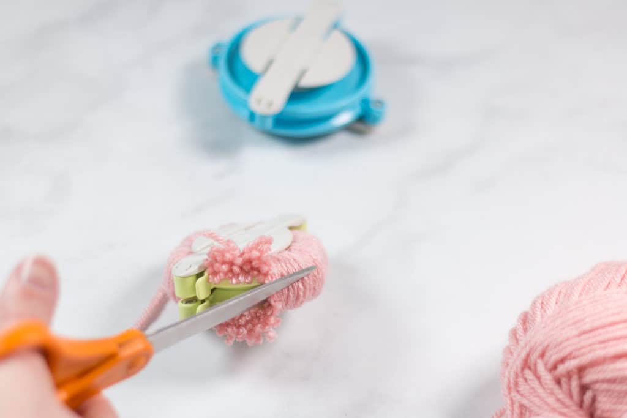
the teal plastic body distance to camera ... 43.4cm
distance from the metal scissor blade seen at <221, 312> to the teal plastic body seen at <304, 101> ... 13.4cm
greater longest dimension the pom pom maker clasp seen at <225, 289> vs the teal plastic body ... the teal plastic body
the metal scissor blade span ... 5.8cm
